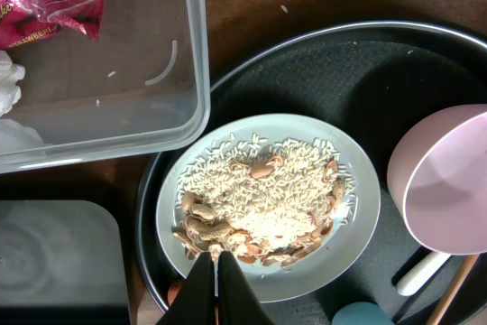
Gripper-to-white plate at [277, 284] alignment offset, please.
5.8 cm right and 16.3 cm down.
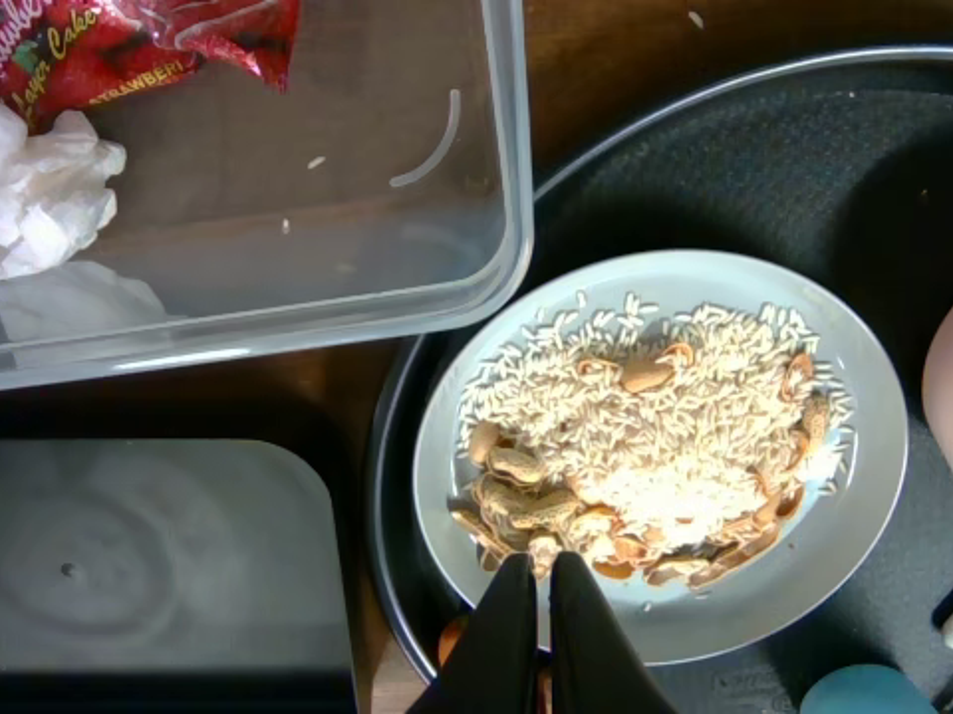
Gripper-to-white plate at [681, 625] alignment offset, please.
6.0 cm right and 16.2 cm down.
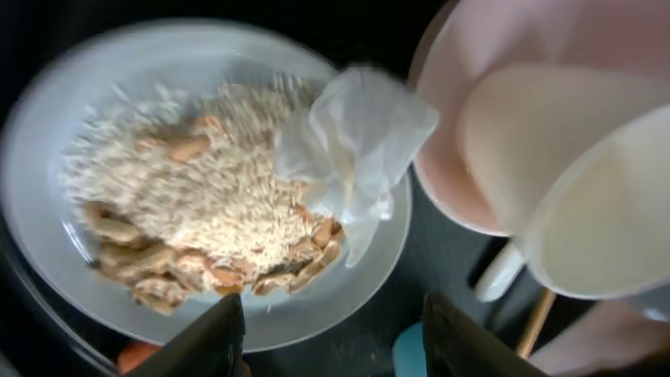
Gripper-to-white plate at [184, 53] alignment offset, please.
6.1 cm left and 6.1 cm up.
